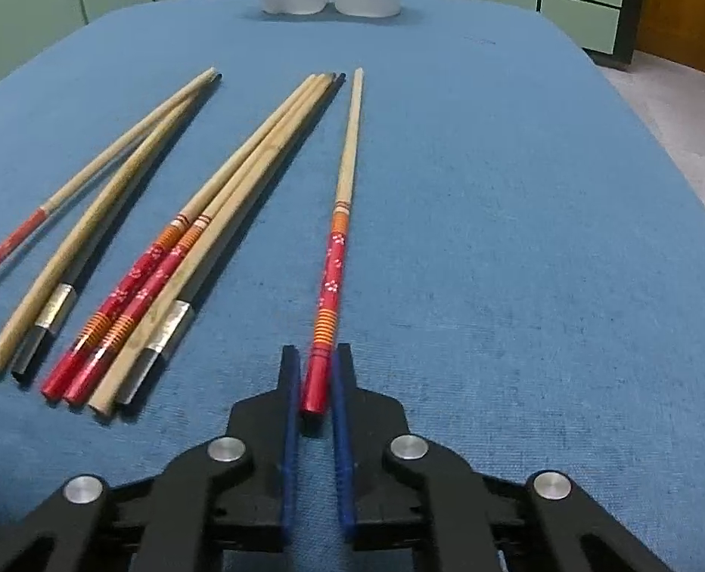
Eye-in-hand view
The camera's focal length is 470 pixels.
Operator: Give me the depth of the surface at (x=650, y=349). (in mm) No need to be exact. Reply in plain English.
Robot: 136 millimeters or so.
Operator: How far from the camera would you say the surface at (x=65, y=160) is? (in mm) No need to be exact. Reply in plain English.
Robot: About 220 millimeters from the camera.
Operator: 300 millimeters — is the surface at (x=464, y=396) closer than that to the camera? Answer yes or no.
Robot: Yes
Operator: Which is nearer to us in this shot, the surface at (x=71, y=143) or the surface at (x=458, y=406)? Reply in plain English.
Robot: The surface at (x=458, y=406), it seems.
